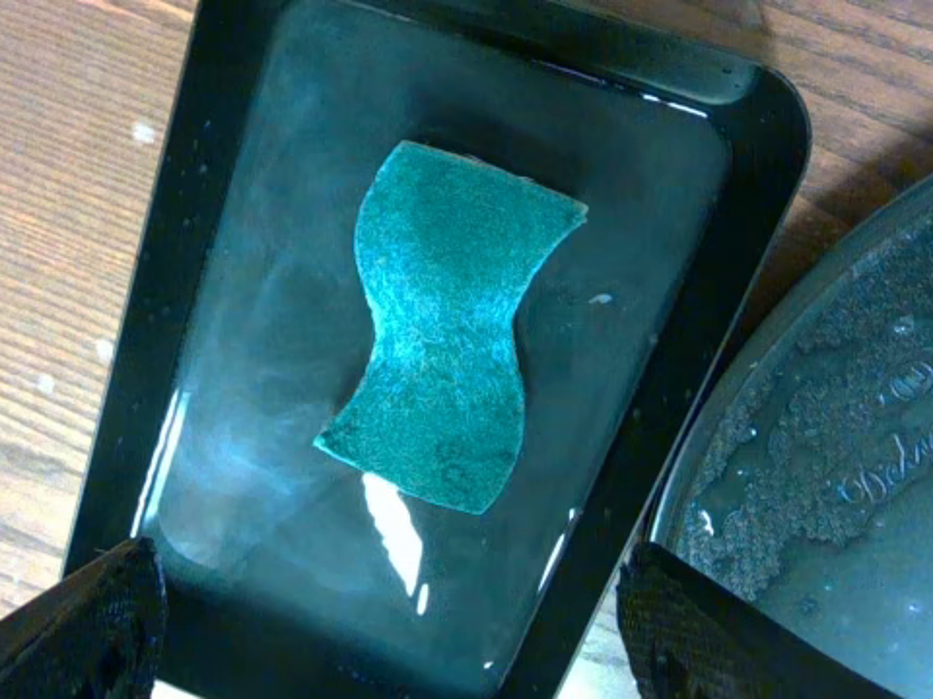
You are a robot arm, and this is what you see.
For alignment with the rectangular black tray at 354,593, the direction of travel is left.
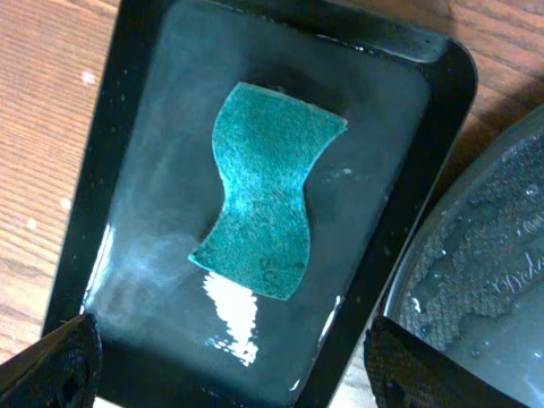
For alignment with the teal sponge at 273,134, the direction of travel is right.
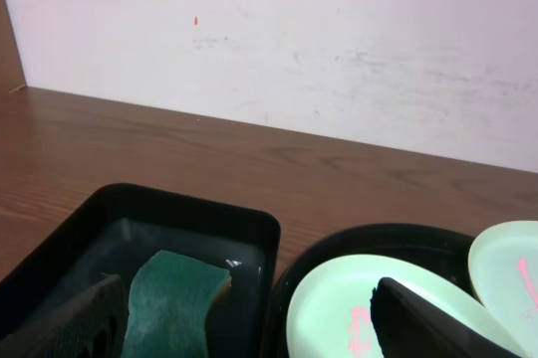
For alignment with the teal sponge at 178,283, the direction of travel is left.
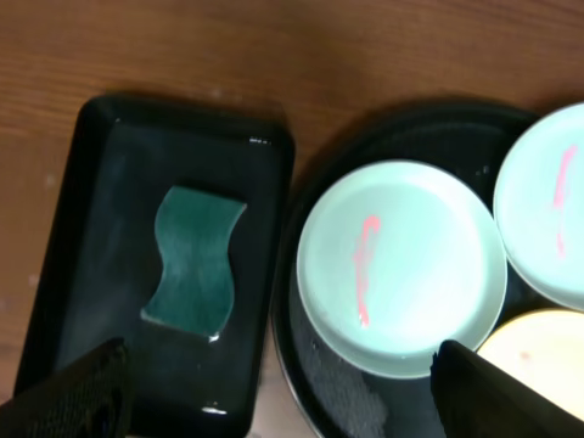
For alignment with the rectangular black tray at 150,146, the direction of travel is left.
